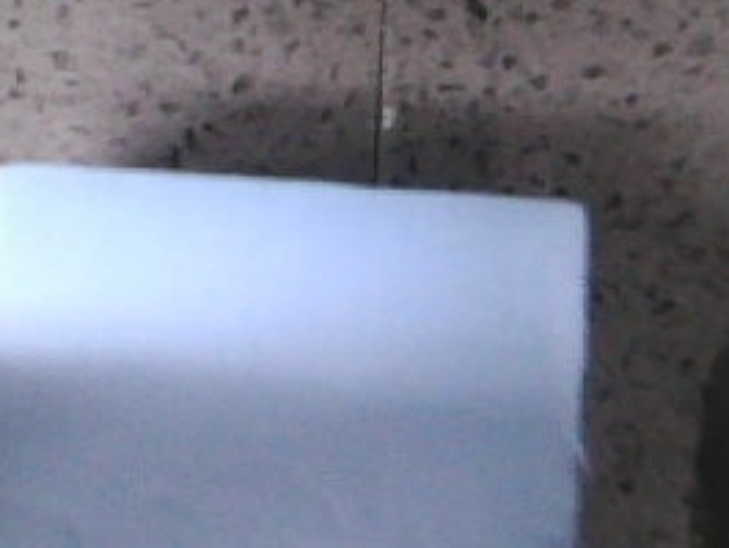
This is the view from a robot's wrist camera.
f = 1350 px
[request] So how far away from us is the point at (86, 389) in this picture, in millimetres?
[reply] 130
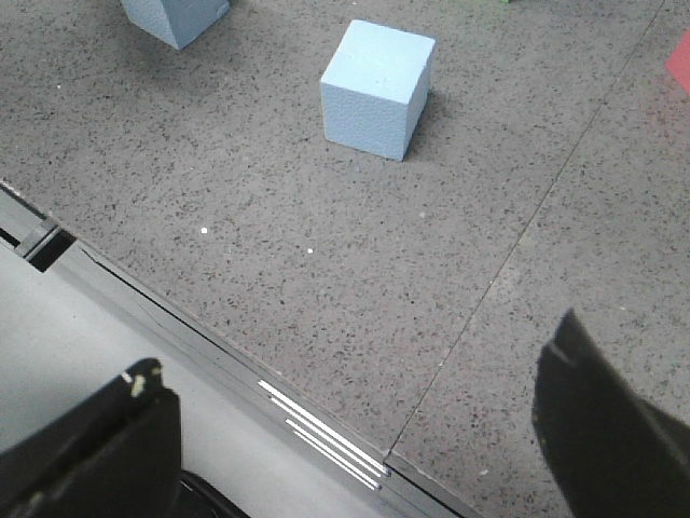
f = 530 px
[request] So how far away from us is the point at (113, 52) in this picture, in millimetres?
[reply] 435
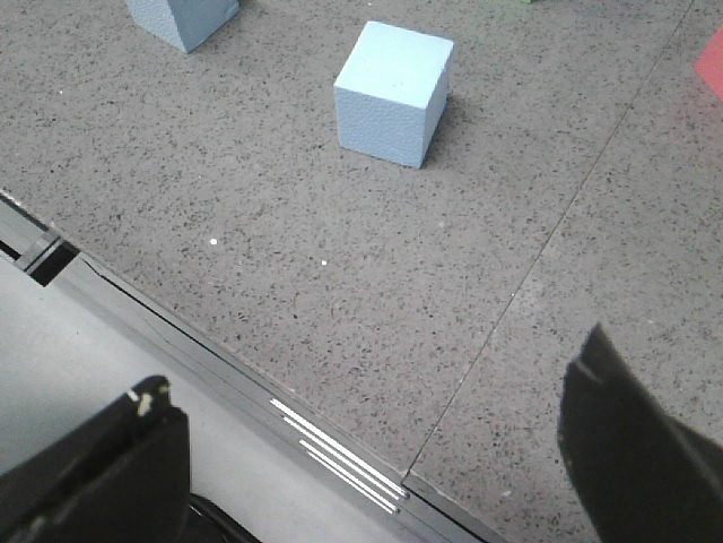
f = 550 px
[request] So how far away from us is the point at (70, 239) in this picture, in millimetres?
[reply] 361
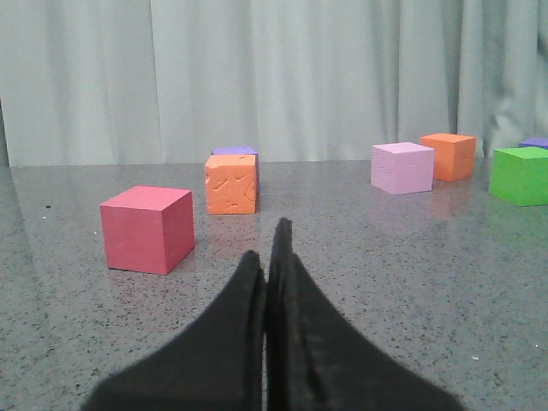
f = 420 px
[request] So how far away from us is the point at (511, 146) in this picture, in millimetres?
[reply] 786
